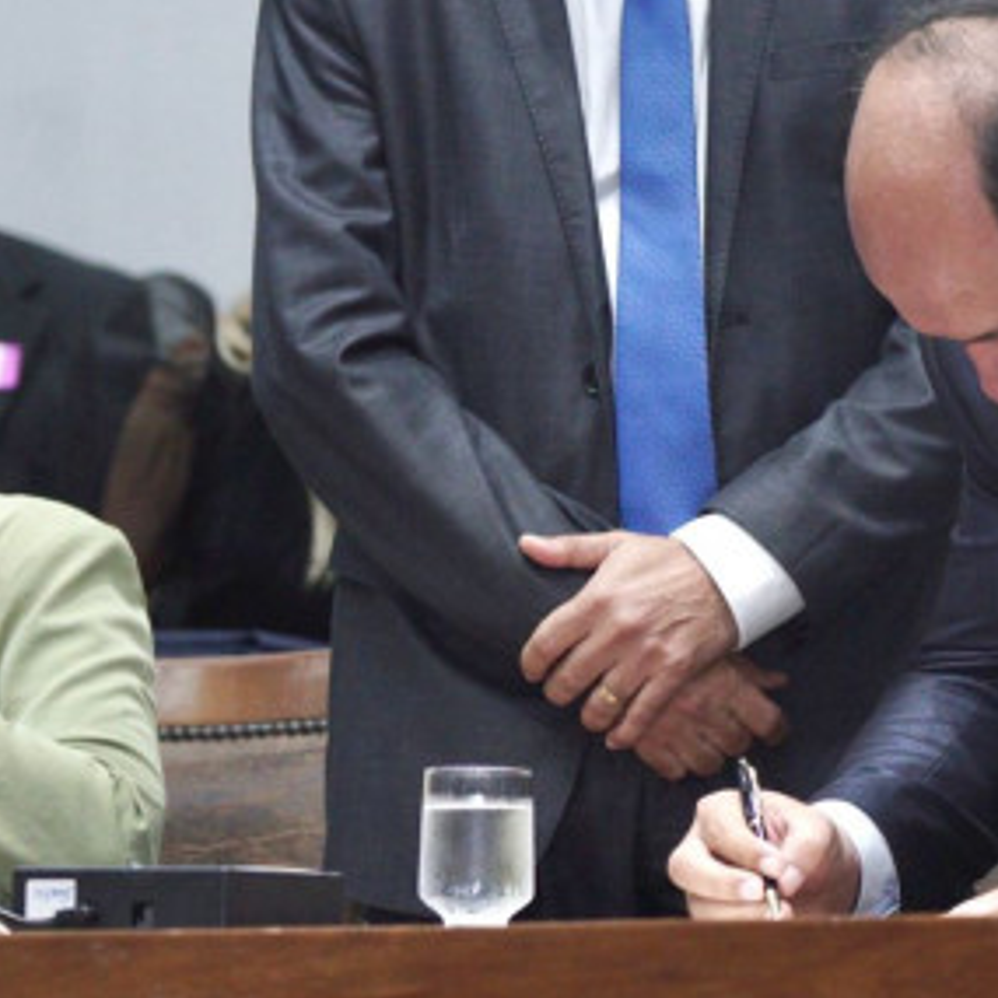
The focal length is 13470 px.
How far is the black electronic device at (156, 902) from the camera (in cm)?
721.7
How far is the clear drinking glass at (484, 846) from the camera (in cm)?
758.0
